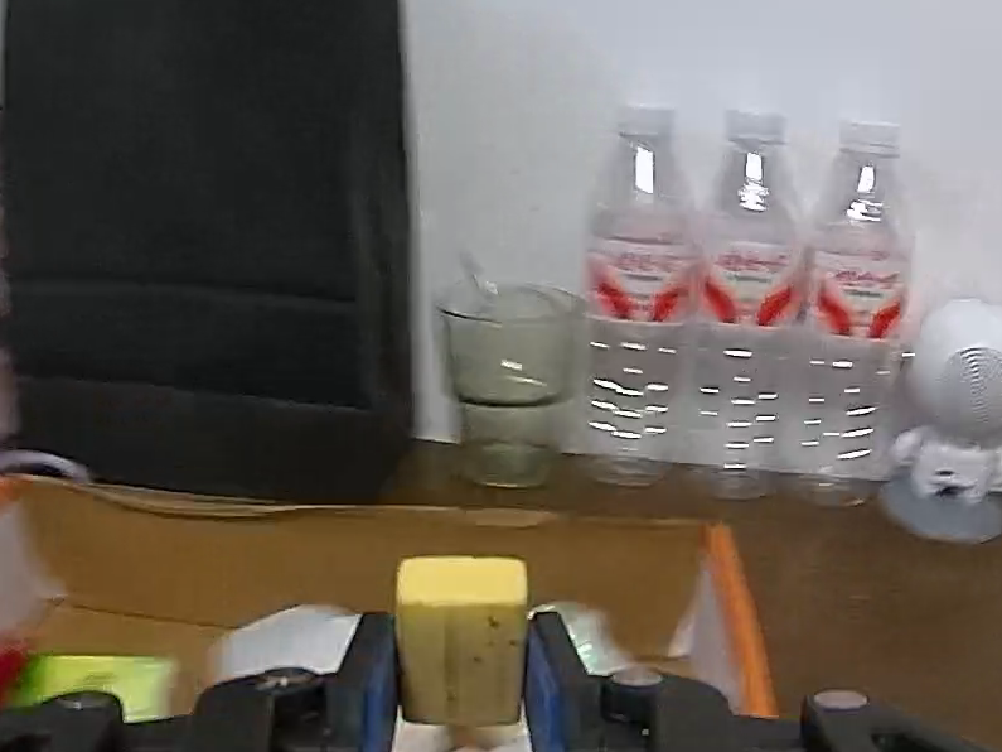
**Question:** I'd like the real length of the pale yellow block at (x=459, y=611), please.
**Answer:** 2.3 cm

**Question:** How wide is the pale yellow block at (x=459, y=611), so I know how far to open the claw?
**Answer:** 1.7 cm

